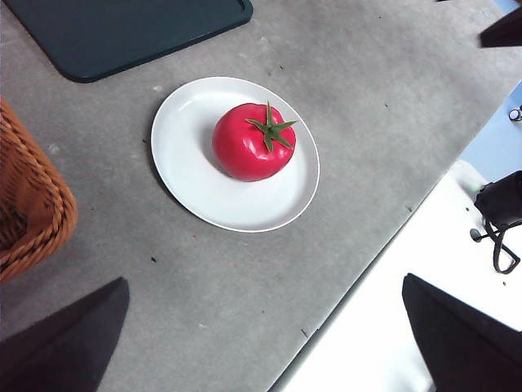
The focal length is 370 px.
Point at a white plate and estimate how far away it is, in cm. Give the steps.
Position in the image: (232, 204)
Edges: (161, 105), (308, 203)
Apparent span = √((308 − 161)² + (203 − 105)²) = 177 px
Physical span ≈ 18.8 cm
Depth = focal length × physical span ÷ apparent span = 370 × 18.8 ÷ 177 = 39.3 cm
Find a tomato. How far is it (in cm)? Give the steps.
Position in the image: (253, 139)
Edges: (212, 142), (294, 142)
Apparent span = 294 − 212 = 82 px
Physical span ≈ 8.4 cm
Depth = focal length × physical span ÷ apparent span = 370 × 8.4 ÷ 82 = 37.9 cm
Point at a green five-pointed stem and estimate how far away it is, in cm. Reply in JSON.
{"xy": [271, 130], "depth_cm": 36.6}
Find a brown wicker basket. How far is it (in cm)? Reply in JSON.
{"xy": [38, 212], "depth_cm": 27.9}
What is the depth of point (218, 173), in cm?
39.3
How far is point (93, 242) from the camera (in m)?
0.323
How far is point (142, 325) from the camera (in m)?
0.312
